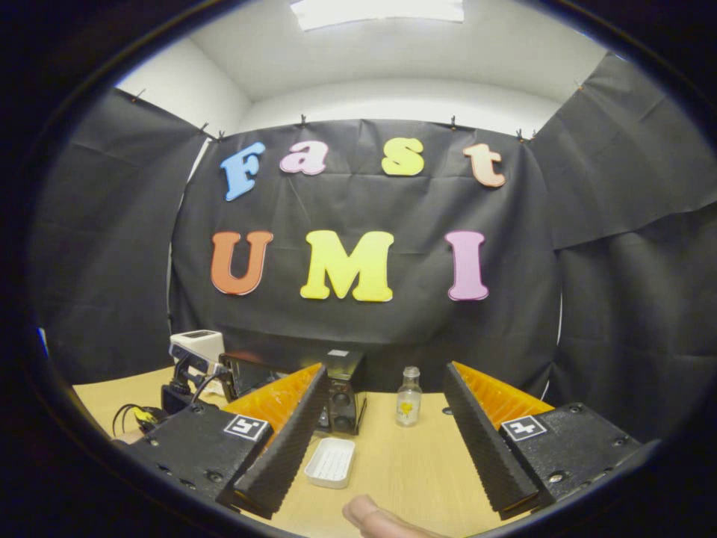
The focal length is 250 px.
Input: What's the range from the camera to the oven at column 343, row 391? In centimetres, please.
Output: The depth is 43.4 cm.
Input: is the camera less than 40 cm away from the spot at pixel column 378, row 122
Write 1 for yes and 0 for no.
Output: 0
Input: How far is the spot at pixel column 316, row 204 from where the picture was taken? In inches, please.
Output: 38.6 in, roughly.
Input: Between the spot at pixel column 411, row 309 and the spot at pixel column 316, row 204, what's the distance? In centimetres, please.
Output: About 62.6 cm apart.
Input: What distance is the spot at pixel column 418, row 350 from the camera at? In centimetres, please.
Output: Roughly 82.6 cm.
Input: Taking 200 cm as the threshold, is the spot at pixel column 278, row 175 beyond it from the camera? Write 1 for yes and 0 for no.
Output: 0
